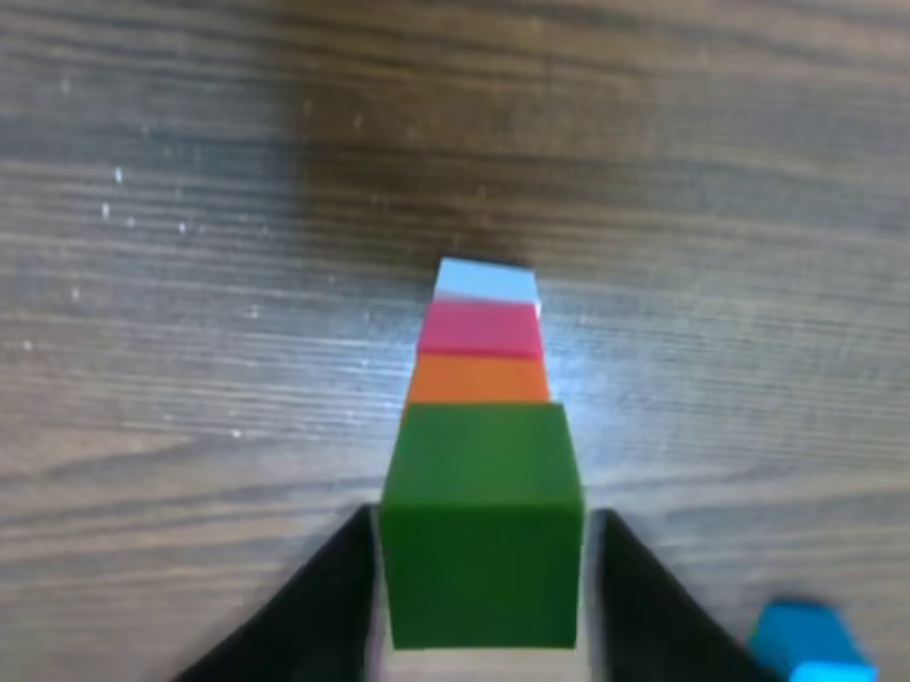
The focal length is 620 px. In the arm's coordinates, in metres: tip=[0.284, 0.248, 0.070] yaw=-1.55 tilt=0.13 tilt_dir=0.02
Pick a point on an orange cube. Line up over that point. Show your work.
Orange cube: pixel (478, 377)
Going straight down, the gripper lands at: (484, 537)
Gap right in the picture ≈ -0.003 m
Gap up in the picture ≈ 0.018 m
Picture right, in the arm's axes = (cos(yaw), sin(yaw)) = (cos(-1.55), sin(-1.55)) = (0.021, -1.000)
Picture up, in the arm's axes = (-sin(yaw), cos(yaw)) = (1.000, 0.021)
Move = gap right × picture right + gap up × picture up = -0.003 × (0.021, -1.000) + 0.018 × (1.000, 0.021) = (0.018, 0.003) m
Goal = tip + move = (0.284, 0.248) + (0.018, 0.003) = (0.302, 0.251) m
Distance to move = √(0.018² + 0.003²) = 0.018 m
Already lined up (within 0.02 m)? 0.018 < 0.02, so yes
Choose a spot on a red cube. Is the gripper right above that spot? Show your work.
Red cube: pixel (482, 324)
Going straight down, the gripper lands at: (484, 537)
Gap right in the picture ≈ -0.002 m
Gap up in the picture ≈ 0.020 m
Picture right, in the arm's axes = (cos(yaw), sin(yaw)) = (cos(-1.55), sin(-1.55)) = (0.021, -1.000)
Picture up, in the arm's axes = (-sin(yaw), cos(yaw)) = (1.000, 0.021)
Move = gap right × picture right + gap up × picture up = -0.002 × (0.021, -1.000) + 0.020 × (1.000, 0.021) = (0.020, 0.002) m
Goal = tip + move = (0.284, 0.248) + (0.020, 0.002) = (0.304, 0.250) m
Distance to move = √(0.020² + 0.002²) = 0.02010 m
Lined up (within 0.02 m)? 0.02010 ≥ 0.02, so no
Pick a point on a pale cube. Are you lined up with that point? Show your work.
Pale cube: pixel (488, 283)
Going straight down, the gripper lands at: (484, 537)
Gap right in the picture ≈ -0.001 m
Gap up in the picture ≈ 0.023 m
Picture right, in the arm's axes = (cos(yaw), sin(yaw)) = (cos(-1.55), sin(-1.55)) = (0.021, -1.000)
Picture up, in the arm's axes = (-sin(yaw), cos(yaw)) = (1.000, 0.021)
Move = gap right × picture right + gap up × picture up = -0.001 × (0.021, -1.000) + 0.023 × (1.000, 0.021) = (0.023, 0.001) m
Goal = tip + move = (0.284, 0.248) + (0.023, 0.001) = (0.307, 0.249) m
Distance to move = √(0.023² + 0.001²) = 0.023 m
Lined up (within 0.02 m)? 0.023 ≥ 0.02, so no
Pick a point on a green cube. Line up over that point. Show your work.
Green cube: pixel (482, 516)
Going straight down, the gripper lands at: (484, 537)
Gap right in the picture ≈ -0.001 m
Gap up in the picture ≈ 0.014 m
Picture right, in the arm's axes = (cos(yaw), sin(yaw)) = (cos(-1.55), sin(-1.55)) = (0.021, -1.000)
Picture up, in the arm's axes = (-sin(yaw), cos(yaw)) = (1.000, 0.021)
Move = gap right × picture right + gap up × picture up = -0.001 × (0.021, -1.000) + 0.014 × (1.000, 0.021) = (0.014, 0.001) m
Goal = tip + move = (0.284, 0.248) + (0.014, 0.001) = (0.298, 0.249) m
Distance to move = √(0.014² + 0.001²) = 0.014 m
Already lined up (within 0.02 m)? 0.014 < 0.02, so yes
